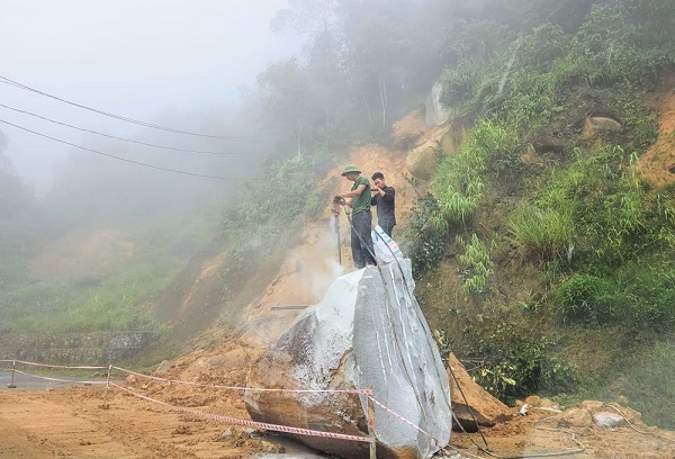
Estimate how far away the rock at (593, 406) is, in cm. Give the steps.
Endpoints: (580, 404), (602, 405)
True size ≈ 30.9 cm
Size in the image = √((602 − 580)² + (405 − 404)²) = 22 px
Focal length ≈ 500 px
Depth = focal length × true size / size in the image = 500 × 30.9 / 22 = 702.3 cm
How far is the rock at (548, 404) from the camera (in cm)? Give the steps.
Endpoints: (540, 402), (558, 405)
True size ≈ 28.0 cm
Size in the image = √((558 − 540)² + (405 − 402)²) = 18 px
Depth = focal length × true size / size in the image = 500 × 28.0 / 18 = 777.8 cm
